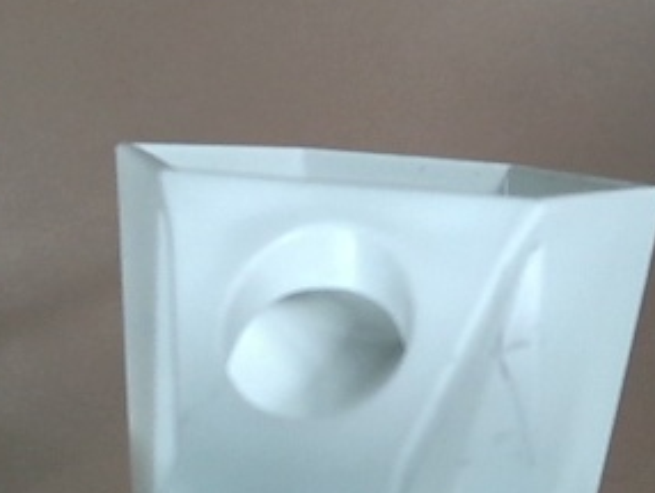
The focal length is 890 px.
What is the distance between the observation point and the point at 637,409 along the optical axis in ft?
1.577

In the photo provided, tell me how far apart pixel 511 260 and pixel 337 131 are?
1.176ft

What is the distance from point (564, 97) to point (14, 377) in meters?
0.318

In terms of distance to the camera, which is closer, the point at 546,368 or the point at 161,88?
the point at 546,368

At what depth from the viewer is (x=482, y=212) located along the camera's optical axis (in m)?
0.107

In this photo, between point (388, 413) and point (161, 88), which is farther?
point (161, 88)

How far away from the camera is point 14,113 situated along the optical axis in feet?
1.487

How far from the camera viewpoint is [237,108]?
45.7 cm

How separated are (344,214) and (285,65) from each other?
1.172ft

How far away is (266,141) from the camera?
45.9 centimetres

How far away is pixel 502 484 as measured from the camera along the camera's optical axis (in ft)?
0.392

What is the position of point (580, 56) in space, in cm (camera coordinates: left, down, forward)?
(-13.5, -10.1, 46.0)

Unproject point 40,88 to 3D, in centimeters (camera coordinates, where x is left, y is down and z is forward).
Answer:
(14.0, -7.8, 45.3)

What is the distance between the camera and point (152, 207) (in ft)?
0.374

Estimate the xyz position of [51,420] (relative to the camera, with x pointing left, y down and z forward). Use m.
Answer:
(0.139, 0.089, 0.470)

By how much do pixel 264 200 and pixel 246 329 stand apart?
0.016m

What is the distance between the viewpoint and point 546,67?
0.460 metres

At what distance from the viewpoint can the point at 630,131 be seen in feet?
1.527

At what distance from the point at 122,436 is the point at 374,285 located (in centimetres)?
39.1
